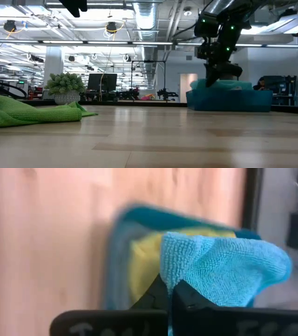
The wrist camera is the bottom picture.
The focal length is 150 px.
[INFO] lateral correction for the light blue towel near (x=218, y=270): Right
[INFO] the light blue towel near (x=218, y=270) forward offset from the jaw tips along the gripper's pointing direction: 0.010 metres
